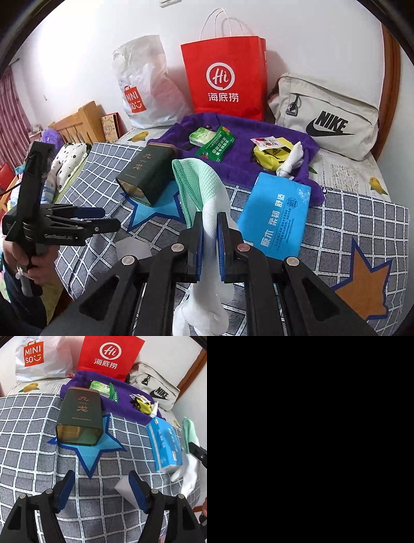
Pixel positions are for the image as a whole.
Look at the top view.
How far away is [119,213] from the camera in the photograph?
0.282 meters

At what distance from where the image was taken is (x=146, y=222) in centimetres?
26.4

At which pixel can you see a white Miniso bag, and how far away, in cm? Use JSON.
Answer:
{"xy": [145, 88], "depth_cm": 39.4}

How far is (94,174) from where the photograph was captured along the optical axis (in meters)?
0.387

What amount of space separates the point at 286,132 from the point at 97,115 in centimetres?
102.6

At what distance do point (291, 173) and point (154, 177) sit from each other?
10.30 inches

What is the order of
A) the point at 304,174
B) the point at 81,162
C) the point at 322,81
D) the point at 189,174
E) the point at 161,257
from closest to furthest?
1. the point at 161,257
2. the point at 189,174
3. the point at 304,174
4. the point at 322,81
5. the point at 81,162

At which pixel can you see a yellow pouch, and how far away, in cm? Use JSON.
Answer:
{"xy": [271, 152], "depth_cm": 30.7}

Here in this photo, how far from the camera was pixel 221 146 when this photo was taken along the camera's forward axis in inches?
14.55

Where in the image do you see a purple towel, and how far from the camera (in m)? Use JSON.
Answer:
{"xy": [245, 134], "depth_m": 0.419}

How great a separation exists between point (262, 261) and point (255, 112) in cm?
43.3

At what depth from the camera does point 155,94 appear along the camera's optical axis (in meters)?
0.416

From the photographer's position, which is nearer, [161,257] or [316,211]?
[161,257]

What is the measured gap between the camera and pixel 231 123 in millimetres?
447

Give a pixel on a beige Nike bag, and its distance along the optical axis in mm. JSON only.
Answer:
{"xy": [326, 116], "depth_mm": 303}

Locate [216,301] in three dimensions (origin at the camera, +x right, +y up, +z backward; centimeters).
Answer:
(0.4, -9.3, -9.1)

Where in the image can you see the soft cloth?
[204,196]

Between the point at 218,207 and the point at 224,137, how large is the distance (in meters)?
0.294

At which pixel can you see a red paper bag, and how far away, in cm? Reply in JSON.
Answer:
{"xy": [225, 78], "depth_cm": 38.0}

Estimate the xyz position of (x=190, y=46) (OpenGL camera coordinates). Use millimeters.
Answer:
(-57, 371, -344)

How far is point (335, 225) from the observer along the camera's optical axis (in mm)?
200

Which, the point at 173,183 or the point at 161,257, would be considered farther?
the point at 173,183

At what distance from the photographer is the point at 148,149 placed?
322 millimetres
